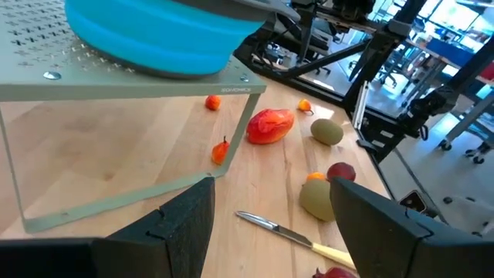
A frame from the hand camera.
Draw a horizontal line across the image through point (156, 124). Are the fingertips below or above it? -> below
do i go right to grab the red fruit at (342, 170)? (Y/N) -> Y
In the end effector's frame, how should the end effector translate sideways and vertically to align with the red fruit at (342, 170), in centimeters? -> right: 14.8 and down: 13.6
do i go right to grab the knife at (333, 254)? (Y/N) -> Y
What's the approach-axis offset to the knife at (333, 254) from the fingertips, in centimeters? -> 15.2
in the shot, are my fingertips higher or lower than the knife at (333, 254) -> higher
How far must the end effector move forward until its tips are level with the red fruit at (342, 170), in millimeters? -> 287
